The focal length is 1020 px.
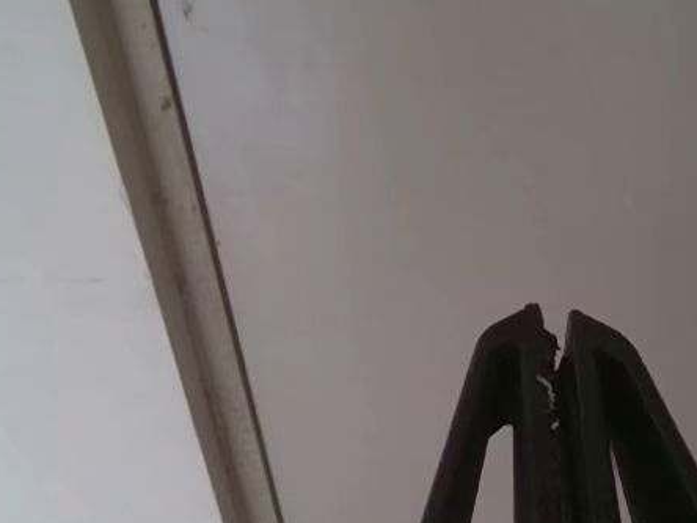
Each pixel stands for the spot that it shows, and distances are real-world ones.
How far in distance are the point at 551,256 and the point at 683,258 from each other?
80 mm

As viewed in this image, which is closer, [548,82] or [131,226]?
[548,82]

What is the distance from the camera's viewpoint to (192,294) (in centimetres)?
69.2

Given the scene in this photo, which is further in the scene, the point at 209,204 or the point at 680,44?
the point at 209,204

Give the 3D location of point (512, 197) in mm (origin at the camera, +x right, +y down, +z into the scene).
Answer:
(99, -38, 613)

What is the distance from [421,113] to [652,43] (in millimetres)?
132

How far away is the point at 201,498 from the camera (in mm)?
761

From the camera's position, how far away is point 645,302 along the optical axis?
2.094ft

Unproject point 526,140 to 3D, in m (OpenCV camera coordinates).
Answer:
(0.103, -0.068, 0.593)

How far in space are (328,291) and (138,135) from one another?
149 mm

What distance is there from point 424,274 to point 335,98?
12.5 cm

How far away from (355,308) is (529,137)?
16.6cm

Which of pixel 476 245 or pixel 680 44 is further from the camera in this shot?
pixel 476 245

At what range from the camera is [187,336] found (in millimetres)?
703

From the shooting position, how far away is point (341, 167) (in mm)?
622

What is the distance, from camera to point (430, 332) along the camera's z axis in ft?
2.225

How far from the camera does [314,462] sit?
764 millimetres

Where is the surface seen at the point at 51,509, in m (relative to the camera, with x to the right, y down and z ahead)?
(-0.222, 0.189, 0.791)

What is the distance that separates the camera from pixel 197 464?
0.740 metres

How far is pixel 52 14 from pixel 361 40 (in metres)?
0.159

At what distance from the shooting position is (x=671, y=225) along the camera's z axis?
0.606m
